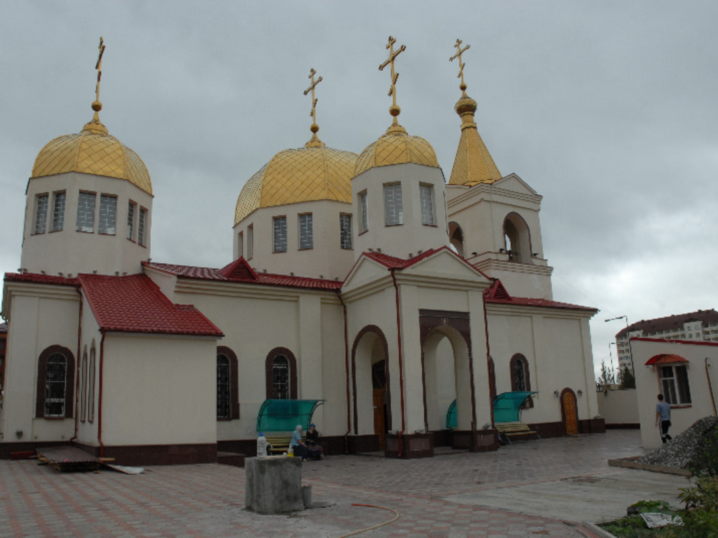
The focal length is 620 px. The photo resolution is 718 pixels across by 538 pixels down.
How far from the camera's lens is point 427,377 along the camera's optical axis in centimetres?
2133

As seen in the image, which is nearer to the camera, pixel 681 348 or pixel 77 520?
pixel 77 520

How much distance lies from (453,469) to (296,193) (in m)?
14.2

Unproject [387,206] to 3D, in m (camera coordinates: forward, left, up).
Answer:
(22.62, -1.03, 2.28)

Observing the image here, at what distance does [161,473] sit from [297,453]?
14.4 ft

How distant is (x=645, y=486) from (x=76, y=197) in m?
18.7

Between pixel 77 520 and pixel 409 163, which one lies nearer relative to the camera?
pixel 77 520

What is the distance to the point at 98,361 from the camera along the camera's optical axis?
624 inches

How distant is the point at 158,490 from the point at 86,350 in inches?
326

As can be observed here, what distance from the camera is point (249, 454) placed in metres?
19.4

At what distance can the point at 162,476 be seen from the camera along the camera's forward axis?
13.5 meters

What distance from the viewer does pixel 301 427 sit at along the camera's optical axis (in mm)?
18391

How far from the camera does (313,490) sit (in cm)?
1146

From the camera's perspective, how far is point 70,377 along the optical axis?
62.3ft

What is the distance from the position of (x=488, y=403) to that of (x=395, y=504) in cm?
1090

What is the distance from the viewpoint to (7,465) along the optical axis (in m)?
16.1

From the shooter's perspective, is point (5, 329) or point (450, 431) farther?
point (5, 329)

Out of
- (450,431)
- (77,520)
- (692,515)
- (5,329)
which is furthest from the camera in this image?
(5,329)

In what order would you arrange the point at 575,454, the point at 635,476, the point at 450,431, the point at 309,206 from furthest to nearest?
the point at 309,206 → the point at 450,431 → the point at 575,454 → the point at 635,476

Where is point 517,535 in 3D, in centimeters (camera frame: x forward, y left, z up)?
(734, -188, -316)

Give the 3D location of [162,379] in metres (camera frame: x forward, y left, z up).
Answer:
(16.41, 5.25, -2.96)

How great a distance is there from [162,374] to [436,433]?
1004 centimetres

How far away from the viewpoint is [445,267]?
20154 millimetres
